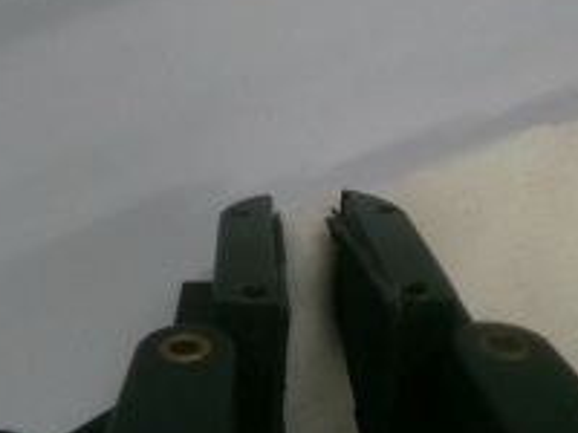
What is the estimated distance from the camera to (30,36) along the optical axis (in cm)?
12.3

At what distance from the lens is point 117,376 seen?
4.00 inches

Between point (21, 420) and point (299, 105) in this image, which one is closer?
point (21, 420)

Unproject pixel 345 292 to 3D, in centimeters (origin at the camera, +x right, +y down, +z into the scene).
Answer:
(0.8, 1.1, 9.0)

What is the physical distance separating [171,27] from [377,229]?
7.0 cm

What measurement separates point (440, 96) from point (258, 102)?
0.040 m

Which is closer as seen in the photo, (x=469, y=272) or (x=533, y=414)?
(x=533, y=414)

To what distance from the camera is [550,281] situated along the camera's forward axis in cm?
10.6

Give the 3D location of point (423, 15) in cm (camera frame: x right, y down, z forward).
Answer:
(3.1, -4.6, 14.6)

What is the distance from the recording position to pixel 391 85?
5.38 inches

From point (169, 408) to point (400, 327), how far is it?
0.093 ft

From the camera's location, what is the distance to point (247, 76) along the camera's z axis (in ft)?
0.426

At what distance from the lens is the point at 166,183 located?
117mm

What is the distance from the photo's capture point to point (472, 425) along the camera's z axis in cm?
6.2

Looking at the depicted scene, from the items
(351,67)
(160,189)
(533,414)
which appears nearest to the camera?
(533,414)

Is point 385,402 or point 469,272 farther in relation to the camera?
point 469,272

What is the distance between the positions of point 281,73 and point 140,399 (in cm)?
8.8

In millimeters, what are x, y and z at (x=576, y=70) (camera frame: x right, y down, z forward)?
(66, -34, 149)

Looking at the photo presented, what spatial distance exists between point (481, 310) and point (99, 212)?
0.068 m

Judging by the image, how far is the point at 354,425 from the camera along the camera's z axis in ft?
0.294

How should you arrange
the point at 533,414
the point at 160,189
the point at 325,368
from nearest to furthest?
the point at 533,414 < the point at 325,368 < the point at 160,189

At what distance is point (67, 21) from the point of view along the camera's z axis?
0.413 feet

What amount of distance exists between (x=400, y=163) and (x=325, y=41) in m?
0.032
